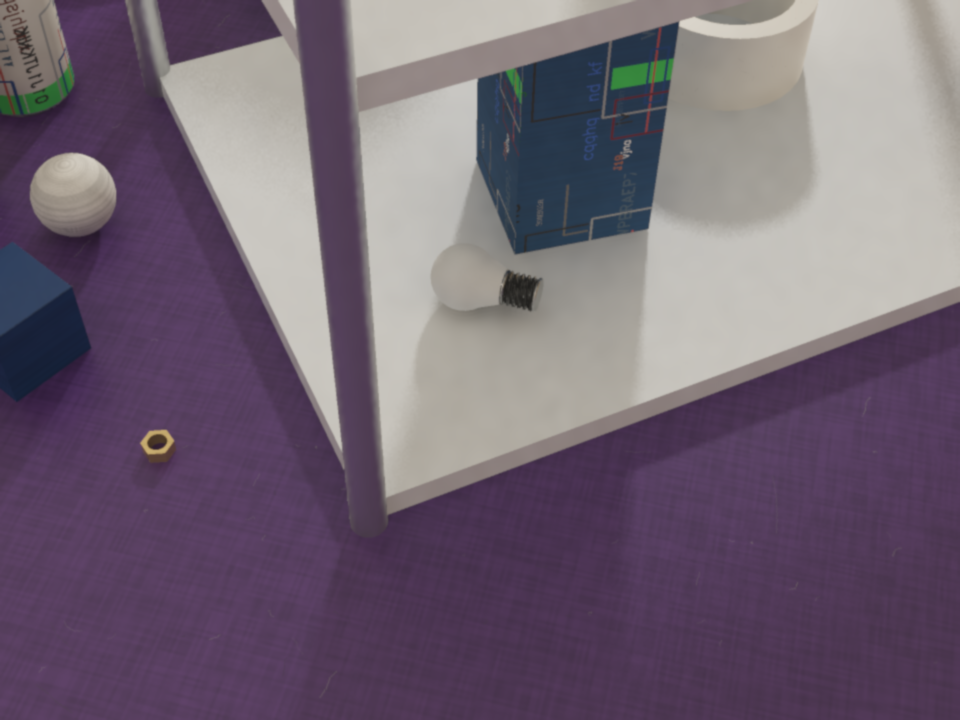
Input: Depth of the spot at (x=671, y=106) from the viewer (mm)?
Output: It's 751 mm away.
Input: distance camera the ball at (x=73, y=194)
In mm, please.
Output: 670 mm from the camera.
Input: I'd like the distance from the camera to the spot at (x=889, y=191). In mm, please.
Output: That's 710 mm.
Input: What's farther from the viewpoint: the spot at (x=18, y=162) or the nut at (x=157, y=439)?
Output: The spot at (x=18, y=162) is more distant.
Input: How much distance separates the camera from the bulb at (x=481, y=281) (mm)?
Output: 632 mm or so.
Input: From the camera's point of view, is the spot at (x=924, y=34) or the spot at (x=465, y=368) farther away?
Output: It's the spot at (x=924, y=34).
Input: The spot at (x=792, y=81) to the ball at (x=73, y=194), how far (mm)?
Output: approx 387 mm
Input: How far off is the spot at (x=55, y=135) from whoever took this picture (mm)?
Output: 750 mm, roughly.
